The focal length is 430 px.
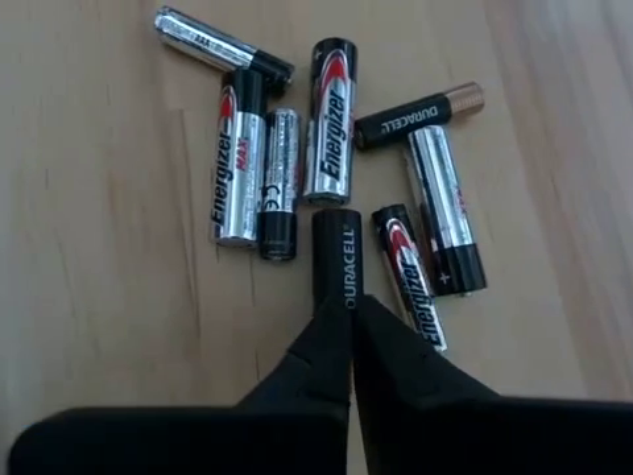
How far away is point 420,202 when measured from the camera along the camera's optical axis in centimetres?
12.7

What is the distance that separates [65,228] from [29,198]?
13mm

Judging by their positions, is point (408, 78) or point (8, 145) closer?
point (8, 145)

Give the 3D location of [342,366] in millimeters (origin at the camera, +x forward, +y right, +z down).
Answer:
(70, 4, 21)

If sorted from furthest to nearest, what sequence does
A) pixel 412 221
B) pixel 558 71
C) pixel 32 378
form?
pixel 558 71
pixel 412 221
pixel 32 378

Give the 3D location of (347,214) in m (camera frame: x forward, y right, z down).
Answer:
(0.119, 0.008, -0.006)

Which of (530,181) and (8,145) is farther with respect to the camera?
(530,181)

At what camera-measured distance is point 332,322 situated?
88mm

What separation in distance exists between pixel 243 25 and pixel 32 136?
0.071 metres

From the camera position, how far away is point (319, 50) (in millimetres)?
127

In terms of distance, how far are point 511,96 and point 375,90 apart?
0.047 m

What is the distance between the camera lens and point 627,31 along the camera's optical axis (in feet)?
0.525

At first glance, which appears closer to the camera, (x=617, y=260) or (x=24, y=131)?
(x=24, y=131)

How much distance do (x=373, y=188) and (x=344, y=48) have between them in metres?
0.041

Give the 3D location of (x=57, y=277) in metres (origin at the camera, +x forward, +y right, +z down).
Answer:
(0.112, -0.069, 0.011)

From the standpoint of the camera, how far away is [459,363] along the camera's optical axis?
0.125 meters

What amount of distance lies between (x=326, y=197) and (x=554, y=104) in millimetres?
90

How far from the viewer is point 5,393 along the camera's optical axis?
0.343ft

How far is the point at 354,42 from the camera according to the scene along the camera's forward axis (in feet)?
0.461

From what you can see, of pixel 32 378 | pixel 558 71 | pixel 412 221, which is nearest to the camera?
pixel 32 378

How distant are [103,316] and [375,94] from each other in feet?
0.340

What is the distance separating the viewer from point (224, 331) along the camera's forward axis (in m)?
0.116

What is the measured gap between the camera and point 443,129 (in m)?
0.128
